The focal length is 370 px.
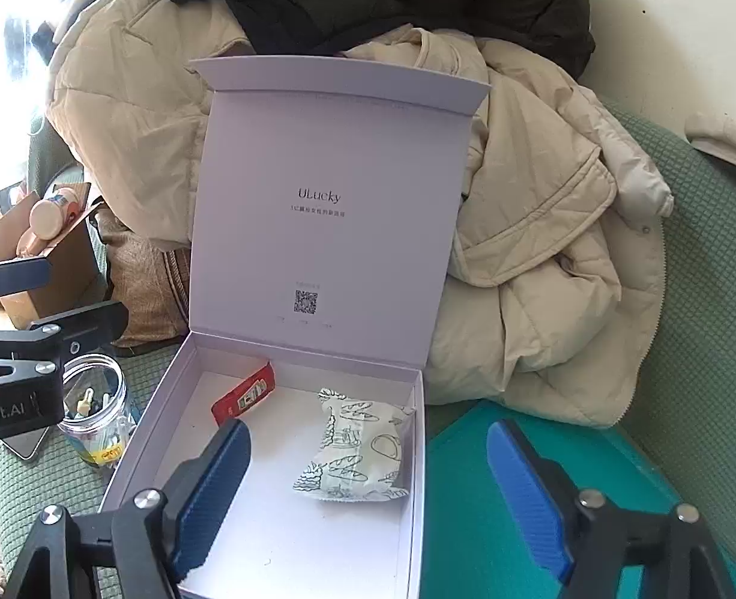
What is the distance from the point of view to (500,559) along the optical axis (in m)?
0.238

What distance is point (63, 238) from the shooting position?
0.312m

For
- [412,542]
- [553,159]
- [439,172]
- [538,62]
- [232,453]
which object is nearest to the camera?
[232,453]

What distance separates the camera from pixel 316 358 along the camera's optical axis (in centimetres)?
32.5

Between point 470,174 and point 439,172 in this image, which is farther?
point 470,174

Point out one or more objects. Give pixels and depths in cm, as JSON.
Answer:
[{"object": "white printed snack pouch", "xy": [357, 451], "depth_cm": 25.8}, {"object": "teal mat", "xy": [492, 598], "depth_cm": 21.0}, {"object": "red packet", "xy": [244, 394], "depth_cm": 30.6}, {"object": "white lidded box", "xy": [144, 436], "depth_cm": 24.1}]

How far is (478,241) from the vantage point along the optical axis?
0.328m

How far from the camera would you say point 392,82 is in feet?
0.784

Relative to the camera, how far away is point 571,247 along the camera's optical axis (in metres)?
0.326

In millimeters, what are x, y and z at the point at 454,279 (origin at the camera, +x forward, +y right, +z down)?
(324, 77, -18)

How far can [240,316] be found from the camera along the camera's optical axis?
31.6 cm

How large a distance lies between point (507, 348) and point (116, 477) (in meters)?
0.337

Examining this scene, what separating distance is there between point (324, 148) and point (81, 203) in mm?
365

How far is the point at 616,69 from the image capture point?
38.4 centimetres

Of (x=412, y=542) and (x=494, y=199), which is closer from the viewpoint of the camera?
(x=412, y=542)

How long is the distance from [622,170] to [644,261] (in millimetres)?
107

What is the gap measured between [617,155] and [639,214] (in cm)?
6.3

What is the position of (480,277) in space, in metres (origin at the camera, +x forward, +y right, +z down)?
(0.321, 0.101, -0.021)
